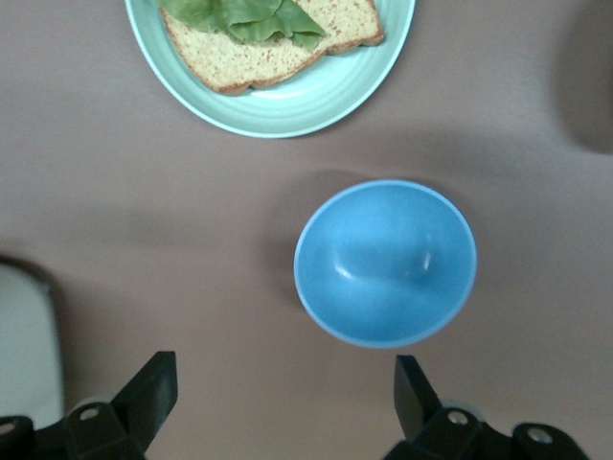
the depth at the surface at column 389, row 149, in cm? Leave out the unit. 30.6
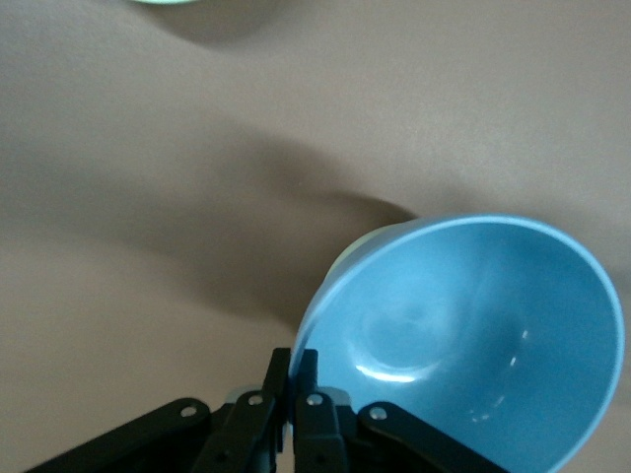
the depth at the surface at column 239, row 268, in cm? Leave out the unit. 28.7
